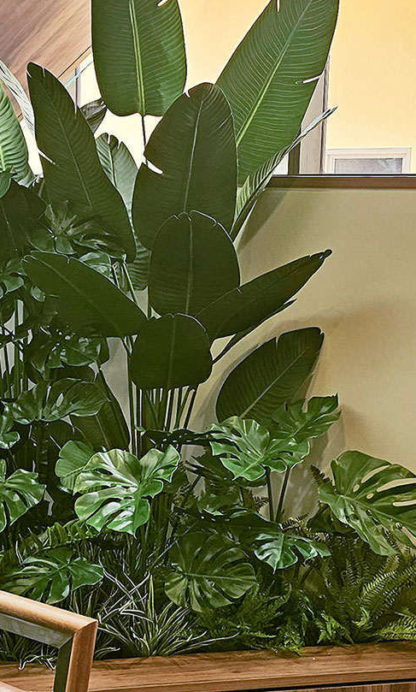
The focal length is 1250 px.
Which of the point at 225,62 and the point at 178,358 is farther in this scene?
the point at 225,62

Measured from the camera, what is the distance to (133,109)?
375cm

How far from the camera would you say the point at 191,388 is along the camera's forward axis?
393 cm

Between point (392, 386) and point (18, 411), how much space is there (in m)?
1.19

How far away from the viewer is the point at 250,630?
3533mm

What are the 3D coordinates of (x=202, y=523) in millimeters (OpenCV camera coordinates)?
(-16, 519, 3675)

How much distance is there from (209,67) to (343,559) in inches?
76.2

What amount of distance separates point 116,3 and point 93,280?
0.81 meters

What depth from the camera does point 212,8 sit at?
15.2 ft

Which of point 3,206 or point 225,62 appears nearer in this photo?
point 3,206

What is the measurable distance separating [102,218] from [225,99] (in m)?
0.56

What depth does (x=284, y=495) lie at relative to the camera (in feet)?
13.8

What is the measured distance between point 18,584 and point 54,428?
23.6 inches

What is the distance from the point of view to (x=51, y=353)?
12.3 ft

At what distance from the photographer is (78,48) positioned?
470cm

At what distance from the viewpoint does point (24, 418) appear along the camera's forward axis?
359cm

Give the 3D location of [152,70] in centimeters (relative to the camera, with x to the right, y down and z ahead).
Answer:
(-16, -80, 367)

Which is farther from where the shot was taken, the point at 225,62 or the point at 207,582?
the point at 225,62

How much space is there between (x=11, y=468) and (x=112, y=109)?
113 centimetres

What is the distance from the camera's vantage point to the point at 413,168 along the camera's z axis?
3960 millimetres

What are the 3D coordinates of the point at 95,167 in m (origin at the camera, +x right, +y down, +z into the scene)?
(-0.33, -0.52, 3.65)
